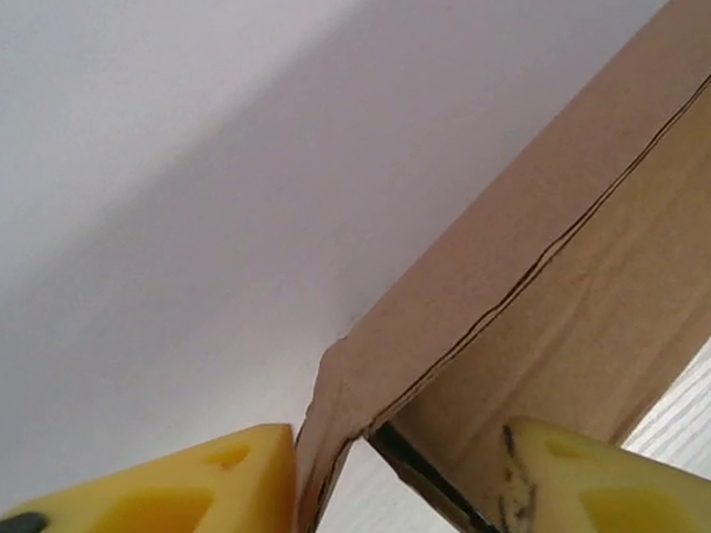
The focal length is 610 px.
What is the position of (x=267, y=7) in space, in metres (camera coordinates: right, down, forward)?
(-0.032, -0.095, 0.219)

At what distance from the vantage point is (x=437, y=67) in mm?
221

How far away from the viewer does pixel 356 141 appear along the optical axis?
0.217 m

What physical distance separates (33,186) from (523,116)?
0.174m

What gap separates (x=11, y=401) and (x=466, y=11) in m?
0.208

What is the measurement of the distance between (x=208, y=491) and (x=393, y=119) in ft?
0.554

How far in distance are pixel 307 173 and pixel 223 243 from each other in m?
0.038

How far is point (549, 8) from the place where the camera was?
0.735 ft

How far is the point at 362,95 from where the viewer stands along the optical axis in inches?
8.61

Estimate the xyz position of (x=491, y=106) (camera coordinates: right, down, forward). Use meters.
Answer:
(0.051, -0.059, 0.220)

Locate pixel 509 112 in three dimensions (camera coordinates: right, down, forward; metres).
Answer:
(0.057, -0.057, 0.220)

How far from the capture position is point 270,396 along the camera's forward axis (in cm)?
21.0

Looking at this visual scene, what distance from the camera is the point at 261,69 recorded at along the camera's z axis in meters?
0.218

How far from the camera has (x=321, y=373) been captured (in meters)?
0.206

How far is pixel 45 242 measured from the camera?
21.1cm

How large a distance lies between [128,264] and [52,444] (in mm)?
62

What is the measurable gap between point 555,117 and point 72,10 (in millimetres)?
179

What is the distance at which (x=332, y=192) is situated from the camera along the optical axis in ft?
0.708
